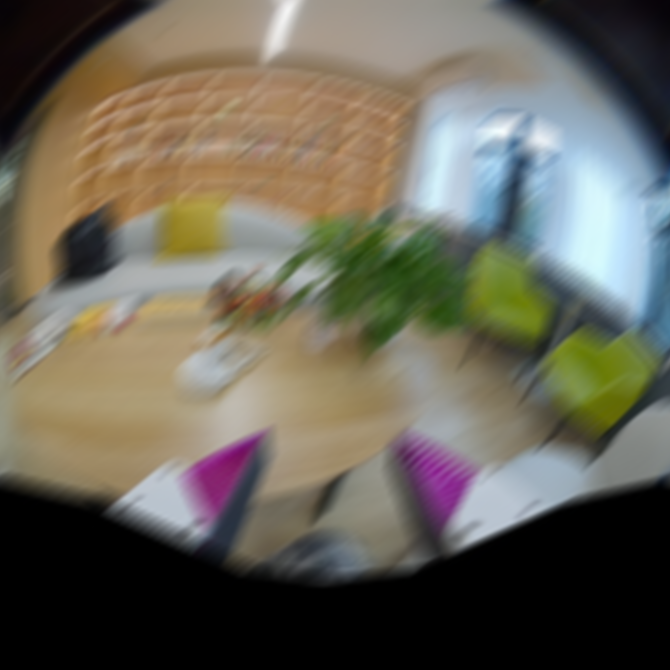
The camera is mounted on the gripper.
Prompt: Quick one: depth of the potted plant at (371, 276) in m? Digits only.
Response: 0.52

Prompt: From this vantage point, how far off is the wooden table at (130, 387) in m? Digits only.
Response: 0.39

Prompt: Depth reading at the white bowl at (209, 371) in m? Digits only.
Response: 0.45

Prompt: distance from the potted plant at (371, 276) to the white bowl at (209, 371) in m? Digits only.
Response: 0.36

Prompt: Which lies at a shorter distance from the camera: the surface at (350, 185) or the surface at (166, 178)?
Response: surface at (166, 178)

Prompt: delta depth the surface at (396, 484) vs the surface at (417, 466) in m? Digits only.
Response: 0.70

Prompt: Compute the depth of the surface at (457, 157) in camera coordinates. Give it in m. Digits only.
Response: 2.20

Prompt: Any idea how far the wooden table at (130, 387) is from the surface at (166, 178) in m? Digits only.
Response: 2.88

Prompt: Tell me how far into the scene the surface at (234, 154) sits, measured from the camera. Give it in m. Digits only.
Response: 2.15

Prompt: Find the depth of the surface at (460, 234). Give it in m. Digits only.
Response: 2.11

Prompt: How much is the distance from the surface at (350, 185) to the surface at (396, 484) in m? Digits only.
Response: 3.11

